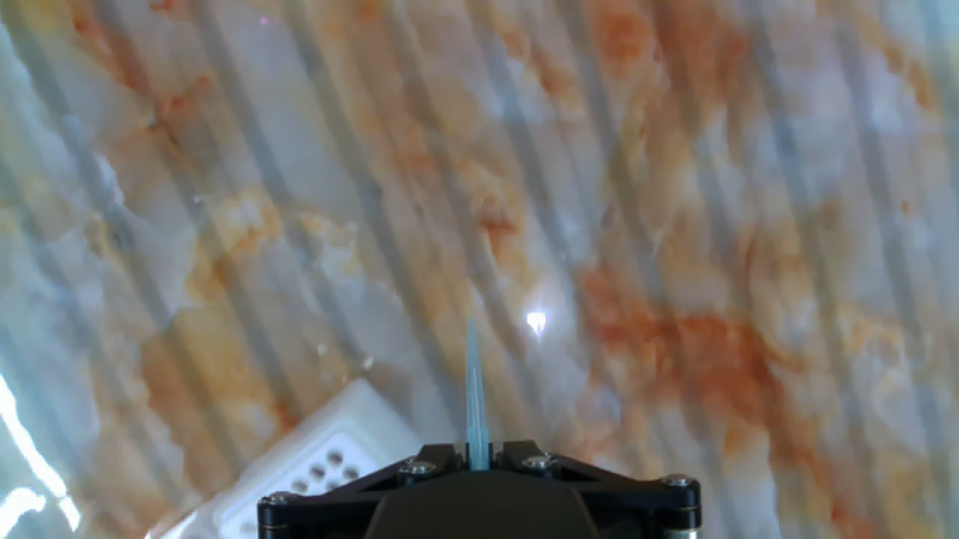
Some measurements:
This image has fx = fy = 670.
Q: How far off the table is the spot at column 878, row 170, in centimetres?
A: 0.0 centimetres.
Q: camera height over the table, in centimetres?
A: 33.2 centimetres.
